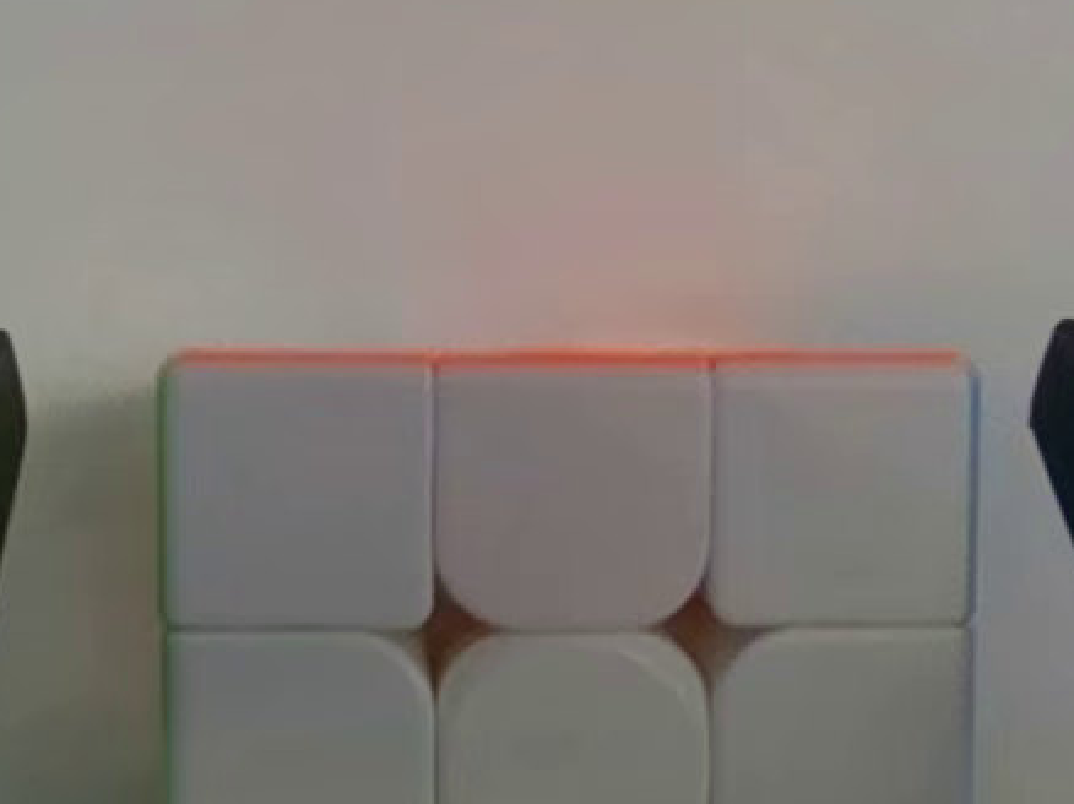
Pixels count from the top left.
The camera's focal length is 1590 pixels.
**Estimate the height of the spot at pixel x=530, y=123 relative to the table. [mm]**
0 mm

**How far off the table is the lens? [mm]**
164 mm

